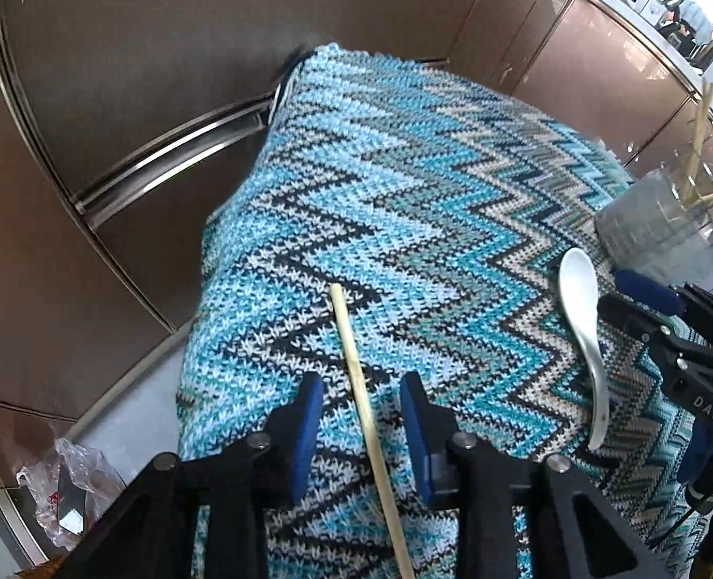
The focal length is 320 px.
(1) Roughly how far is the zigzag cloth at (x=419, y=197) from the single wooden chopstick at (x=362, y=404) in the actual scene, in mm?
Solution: Roughly 127 millimetres
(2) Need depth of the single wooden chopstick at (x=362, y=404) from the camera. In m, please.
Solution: Roughly 0.127 metres
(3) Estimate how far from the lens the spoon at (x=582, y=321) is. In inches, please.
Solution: Roughly 6.6 inches
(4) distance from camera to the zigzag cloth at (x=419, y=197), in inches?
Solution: Roughly 7.4 inches
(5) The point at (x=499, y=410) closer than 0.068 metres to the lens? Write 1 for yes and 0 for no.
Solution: 0
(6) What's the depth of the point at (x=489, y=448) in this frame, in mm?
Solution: Roughly 72 millimetres
